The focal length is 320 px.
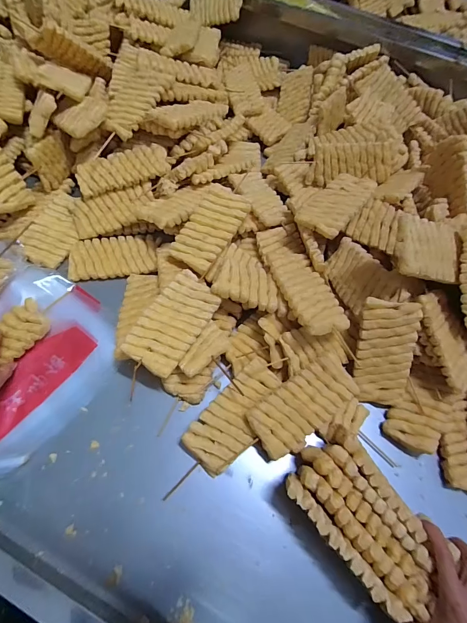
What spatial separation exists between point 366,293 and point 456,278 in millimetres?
118

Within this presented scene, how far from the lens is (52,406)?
0.459 meters

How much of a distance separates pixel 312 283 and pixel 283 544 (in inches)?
13.59

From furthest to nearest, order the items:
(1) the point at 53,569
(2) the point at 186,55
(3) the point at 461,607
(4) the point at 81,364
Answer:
(2) the point at 186,55 > (4) the point at 81,364 > (1) the point at 53,569 > (3) the point at 461,607

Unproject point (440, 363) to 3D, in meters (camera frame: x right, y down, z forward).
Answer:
(0.294, 0.073, 0.444)

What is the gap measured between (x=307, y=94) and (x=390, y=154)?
285 mm

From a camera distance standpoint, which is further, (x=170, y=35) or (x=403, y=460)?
(x=170, y=35)

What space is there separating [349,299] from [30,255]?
0.538 m

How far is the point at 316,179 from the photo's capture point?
593mm

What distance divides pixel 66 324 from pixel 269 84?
736mm

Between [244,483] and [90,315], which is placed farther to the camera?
[90,315]

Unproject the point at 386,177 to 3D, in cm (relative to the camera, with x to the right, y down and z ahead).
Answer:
(29.6, -26.0, 59.7)

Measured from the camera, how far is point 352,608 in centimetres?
38.7

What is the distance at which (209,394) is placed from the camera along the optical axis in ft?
1.571

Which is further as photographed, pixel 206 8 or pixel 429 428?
pixel 206 8

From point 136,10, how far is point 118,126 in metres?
0.423

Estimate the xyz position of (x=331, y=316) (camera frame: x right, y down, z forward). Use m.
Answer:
(0.136, 0.006, 0.433)

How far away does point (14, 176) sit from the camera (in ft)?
1.827

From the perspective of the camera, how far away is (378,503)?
36.4 cm

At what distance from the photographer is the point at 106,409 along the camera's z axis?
18.46 inches

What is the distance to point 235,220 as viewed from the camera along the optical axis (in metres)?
0.527

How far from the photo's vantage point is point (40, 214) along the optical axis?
57.8 centimetres

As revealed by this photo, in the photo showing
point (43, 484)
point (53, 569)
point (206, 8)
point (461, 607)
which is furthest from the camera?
point (206, 8)
